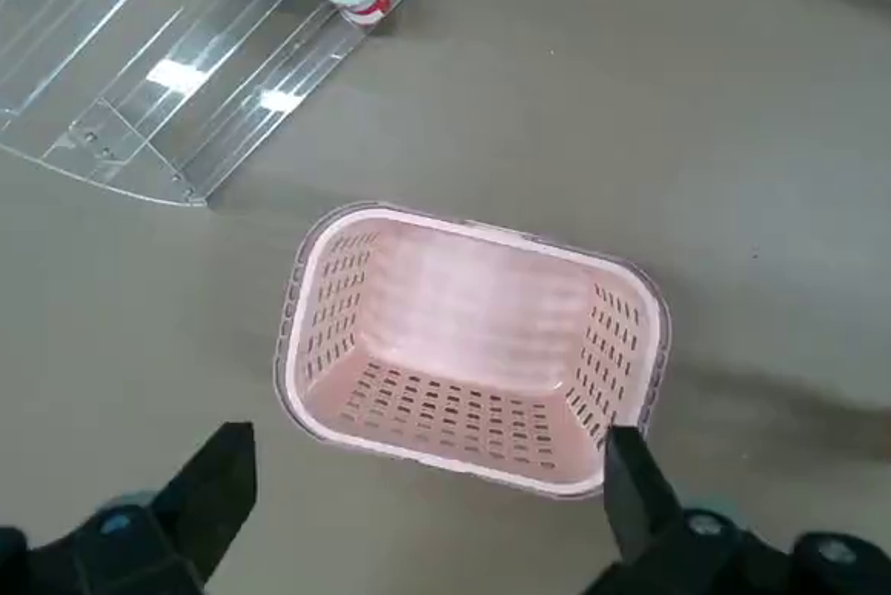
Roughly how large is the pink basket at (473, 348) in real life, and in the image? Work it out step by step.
Physical size ~ 29.6 cm
Edges: (287, 305), (654, 392)
Size in pixels = sqrt((654 - 287)**2 + (392 - 305)**2) = 377 px
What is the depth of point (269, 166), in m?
0.64
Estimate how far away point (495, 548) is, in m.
0.67
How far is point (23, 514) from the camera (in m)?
0.67
